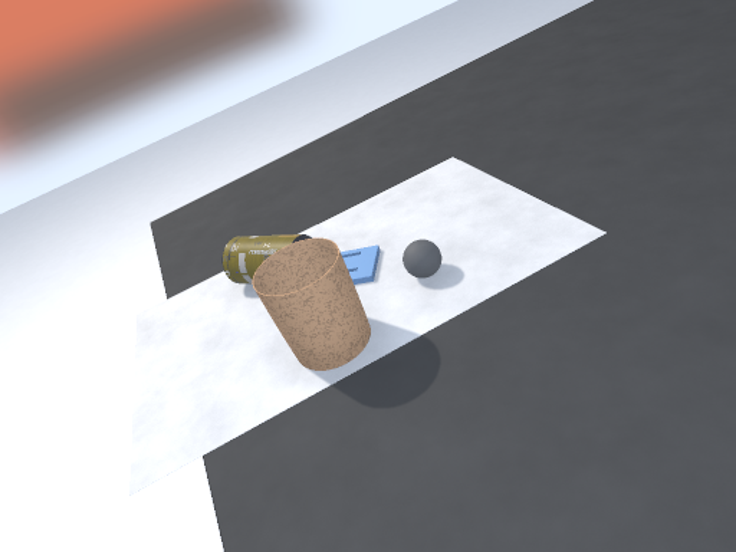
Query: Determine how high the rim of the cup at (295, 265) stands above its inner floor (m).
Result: 0.10
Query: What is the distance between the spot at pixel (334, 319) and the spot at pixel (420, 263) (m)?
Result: 0.13
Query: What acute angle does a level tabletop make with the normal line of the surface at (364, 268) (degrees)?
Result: 89
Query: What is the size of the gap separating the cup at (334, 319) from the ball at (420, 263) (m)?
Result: 0.07
